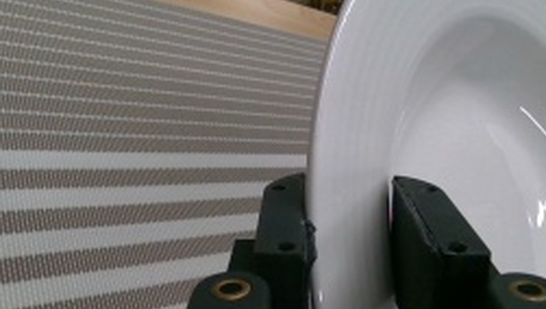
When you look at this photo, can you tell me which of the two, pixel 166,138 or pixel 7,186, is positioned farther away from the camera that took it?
Pixel 166,138 is further away.
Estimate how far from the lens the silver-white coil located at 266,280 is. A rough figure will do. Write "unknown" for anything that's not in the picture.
unknown
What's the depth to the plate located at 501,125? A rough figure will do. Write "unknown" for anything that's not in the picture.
Looks like 18 cm.
